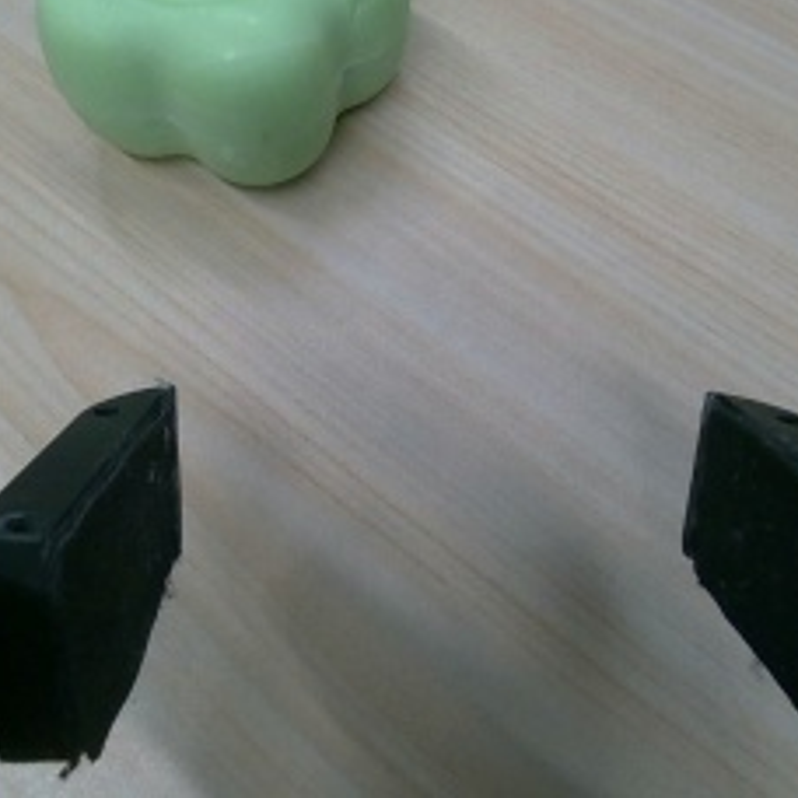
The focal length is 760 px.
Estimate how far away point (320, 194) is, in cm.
14.9
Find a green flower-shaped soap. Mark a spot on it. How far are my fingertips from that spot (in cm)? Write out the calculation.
Where the fingertips would meet: pixel (419, 421), depth: about 11.2 cm
Green flower-shaped soap: pixel (215, 54), depth: about 11.9 cm
Ahead = object depth - fingertip depth = 11.9 - 11.2 = 0.7 cm
Right of the fingertips: about -3.1 cm
Down from the fingertips: about -5.7 cm
Straight-line distance = sqrt(ahead^2 + right^2 + down^2) = sqrt(0.7^2 + (-3.1)^2 + (-5.7)^2) = 6.5 cm
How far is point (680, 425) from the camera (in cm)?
13.2
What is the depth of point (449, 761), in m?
0.114
